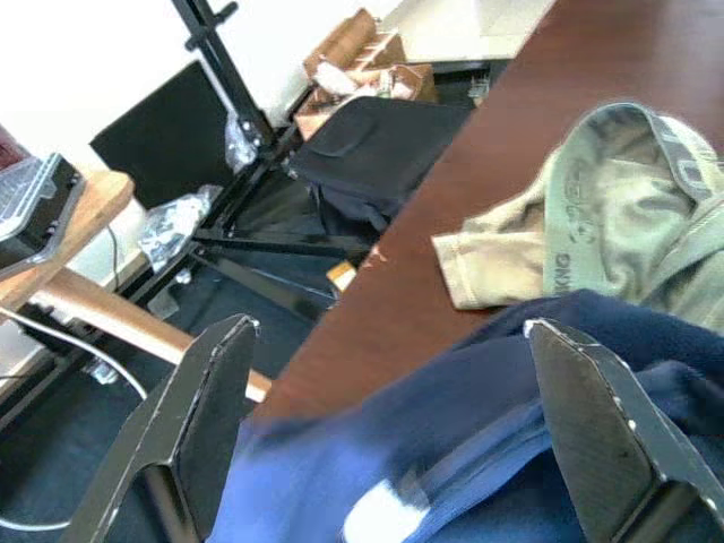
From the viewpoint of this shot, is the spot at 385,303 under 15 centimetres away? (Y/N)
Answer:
N
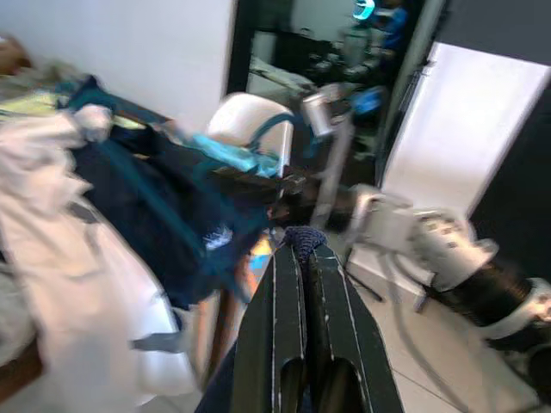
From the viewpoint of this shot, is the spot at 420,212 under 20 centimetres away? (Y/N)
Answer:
N
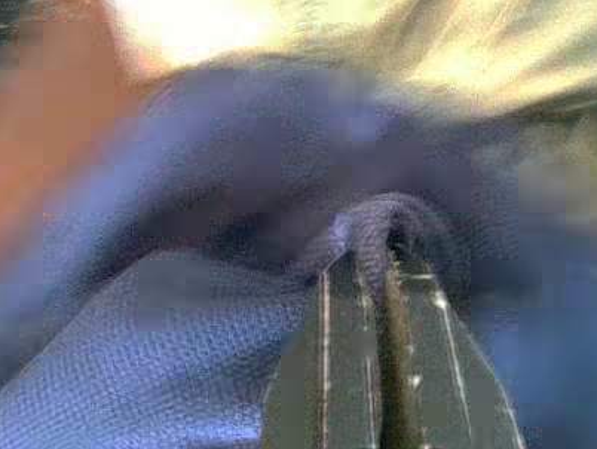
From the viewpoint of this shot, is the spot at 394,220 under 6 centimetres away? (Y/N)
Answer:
N
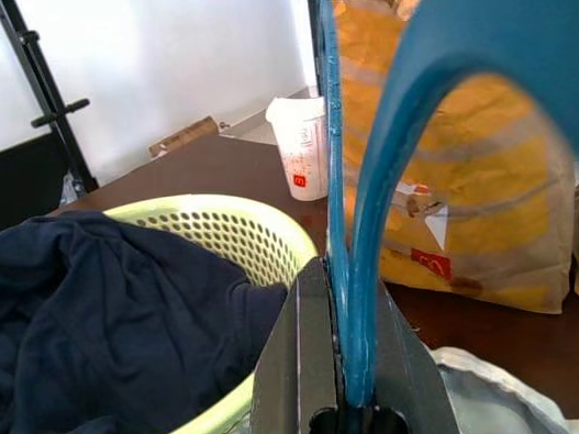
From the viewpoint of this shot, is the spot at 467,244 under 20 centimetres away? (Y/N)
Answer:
N
